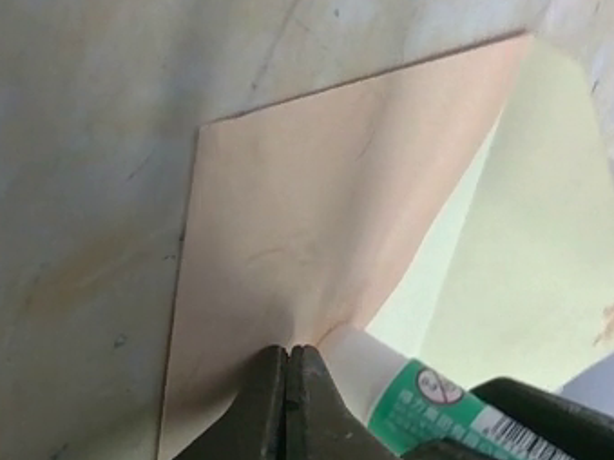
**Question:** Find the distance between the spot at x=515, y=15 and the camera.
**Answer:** Approximately 17.5 cm.

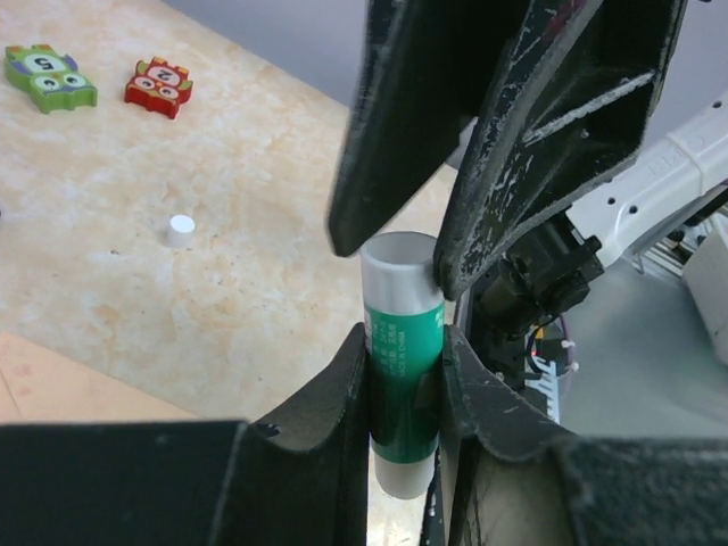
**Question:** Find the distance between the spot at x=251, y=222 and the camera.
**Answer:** Approximately 48.5 cm.

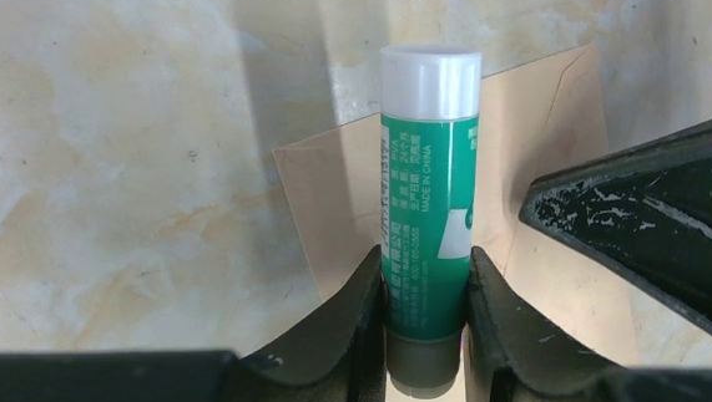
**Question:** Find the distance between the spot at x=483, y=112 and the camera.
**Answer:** Approximately 15.8 cm.

